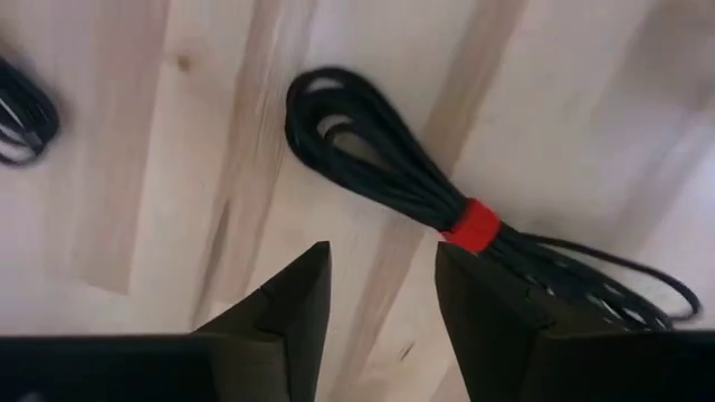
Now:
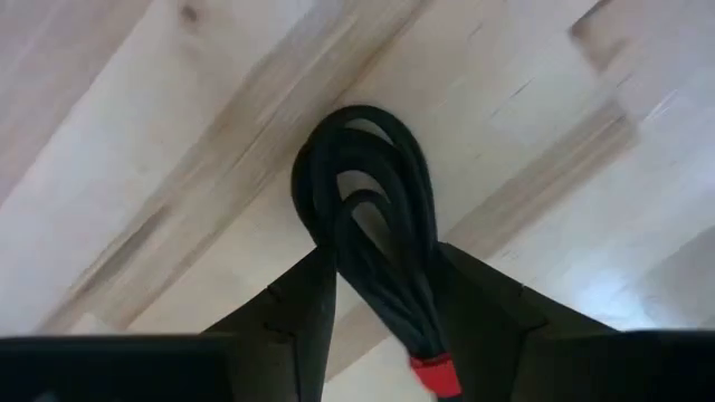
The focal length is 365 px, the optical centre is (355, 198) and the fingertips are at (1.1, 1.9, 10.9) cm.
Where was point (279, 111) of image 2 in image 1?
[266, 99]
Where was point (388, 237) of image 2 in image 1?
[376, 154]
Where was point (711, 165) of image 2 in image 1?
out of view
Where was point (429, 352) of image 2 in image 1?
[451, 222]
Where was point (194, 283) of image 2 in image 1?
[273, 246]
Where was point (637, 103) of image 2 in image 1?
out of view
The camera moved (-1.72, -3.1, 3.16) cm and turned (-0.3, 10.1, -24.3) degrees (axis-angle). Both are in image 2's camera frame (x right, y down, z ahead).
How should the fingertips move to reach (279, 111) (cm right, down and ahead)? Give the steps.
In image 1: (266, 99)
Lens distortion: small
Corrected for the turn = (266, 99) rotated by (0.3, -10.1, 24.3) degrees = (249, 49)
Disparity in y = 49 - 111 = -62 px
Pixels from centre = 49 - 198 = -149 px
Depth = (focal length * move down - pixels from centre * move ahead) / disparity = (365 * (-3.1) - (-149) * 3.16) / (-62) = (-1131.5 - (-470.84)) / (-62) = -660.66 / (-62) = 10.7 cm
Right of the camera = (x - centre x) * depth / focal length = (279 - 355) * 10.7 / 365 = -2.2 cm
Down from the camera = (y - centre y) * depth / focal length = (111 - 198) * 10.7 / 365 = -2.6 cm
Offset = (right, down, depth) - fingertips = (-2.2, -2.6, 10.7) - (1.1, 1.9, 10.9) = (-3.3, -4.5, -0.2) cm
Between the fingers? no
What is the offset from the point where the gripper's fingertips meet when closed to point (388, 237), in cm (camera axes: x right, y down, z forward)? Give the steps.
In image 1: (376, 154)
Lens distortion: small
Corrected for the turn = (376, 154) rotated by (0.3, -10.1, 24.3) degrees = (330, 151)
Disparity in y = 151 - 237 = -86 px
Pixels from centre = 151 - 198 = -47 px
Depth = (focal length * move down - pixels from centre * move ahead) / disparity = (365 * (-3.1) - (-47) * 3.16) / (-86) = (-1131.5 - (-148.52)) / (-86) = -982.98 / (-86) = 11.4 cm
Right of the camera = (x - centre x) * depth / focal length = (388 - 355) * 11.4 / 365 = 1.0 cm
Down from the camera = (y - centre y) * depth / focal length = (237 - 198) * 11.4 / 365 = 1.2 cm
Offset = (right, down, depth) - fingertips = (1.0, 1.2, 11.4) - (1.1, 1.9, 10.9) = (-0.1, -0.7, 0.5) cm
Between the fingers? maybe
